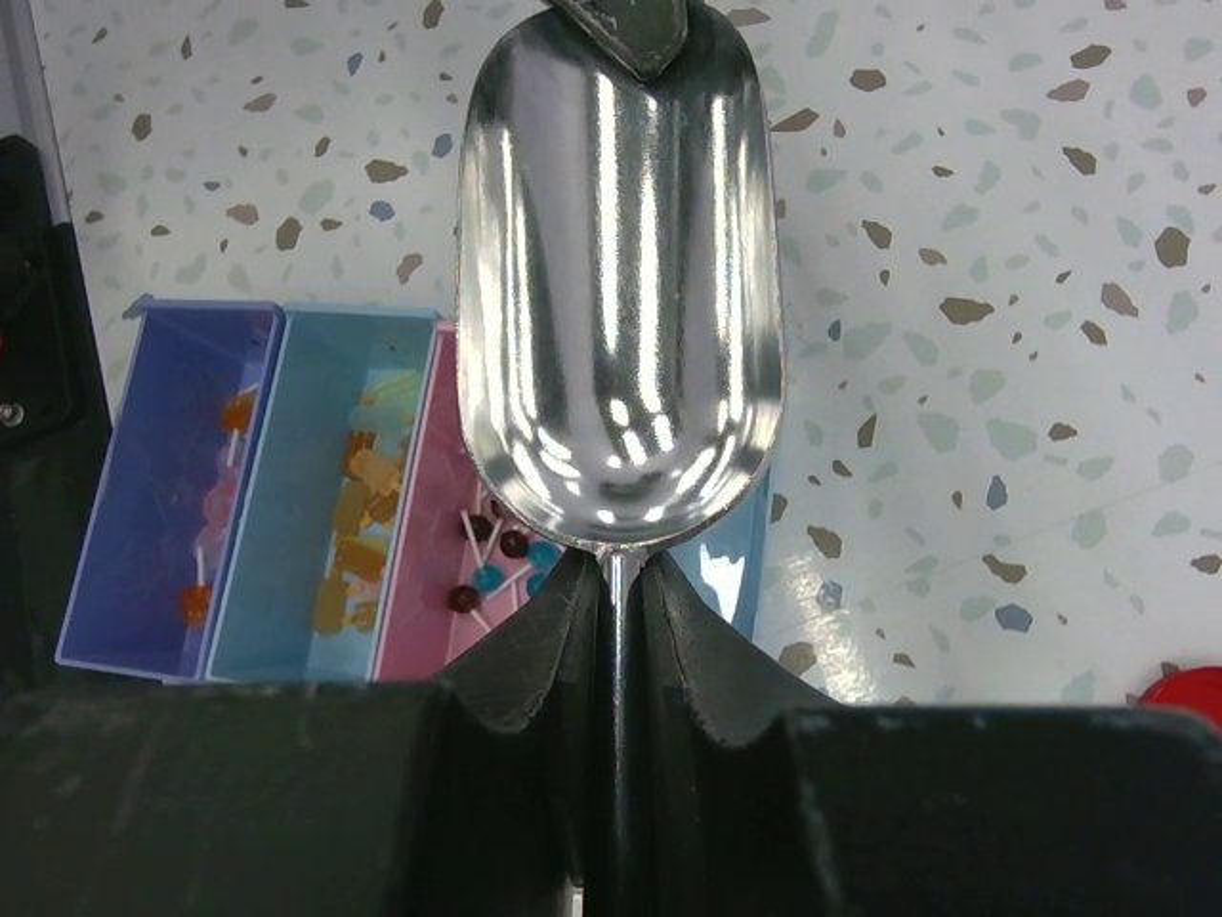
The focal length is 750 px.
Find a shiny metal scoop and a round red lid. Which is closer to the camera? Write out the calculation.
Shiny metal scoop: pixel (621, 367), depth ≈ 12.5 cm
Round red lid: pixel (1194, 688), depth ≈ 31.5 cm
Compare the depths: 12.5 < 31.5
Closer to the camera: shiny metal scoop
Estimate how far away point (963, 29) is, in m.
0.40
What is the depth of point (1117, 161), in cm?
37.2
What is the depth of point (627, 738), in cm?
10.8
